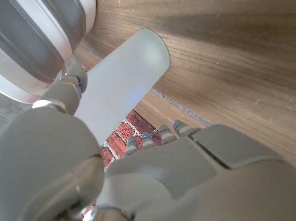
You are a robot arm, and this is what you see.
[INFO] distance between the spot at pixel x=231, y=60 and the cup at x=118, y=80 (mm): 117
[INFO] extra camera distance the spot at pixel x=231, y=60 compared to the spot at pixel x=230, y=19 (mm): 24
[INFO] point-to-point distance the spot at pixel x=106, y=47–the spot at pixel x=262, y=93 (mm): 335
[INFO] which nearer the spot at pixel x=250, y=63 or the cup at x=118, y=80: spot at pixel x=250, y=63
